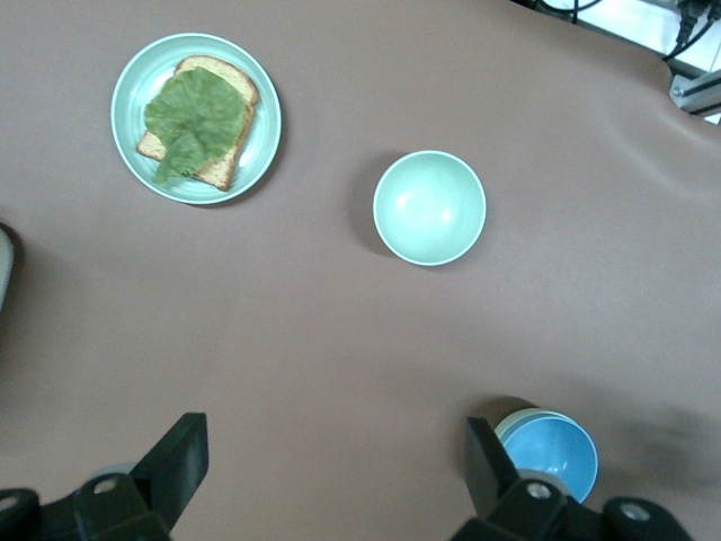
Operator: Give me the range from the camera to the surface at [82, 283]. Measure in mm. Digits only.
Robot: 554
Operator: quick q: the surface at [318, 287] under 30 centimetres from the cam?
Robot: Nope
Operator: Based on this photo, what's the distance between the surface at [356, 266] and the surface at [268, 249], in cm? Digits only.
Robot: 11.6
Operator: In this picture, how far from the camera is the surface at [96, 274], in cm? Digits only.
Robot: 55.4
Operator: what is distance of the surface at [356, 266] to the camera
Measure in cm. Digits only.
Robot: 57.4
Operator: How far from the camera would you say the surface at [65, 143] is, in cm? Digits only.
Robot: 53.6
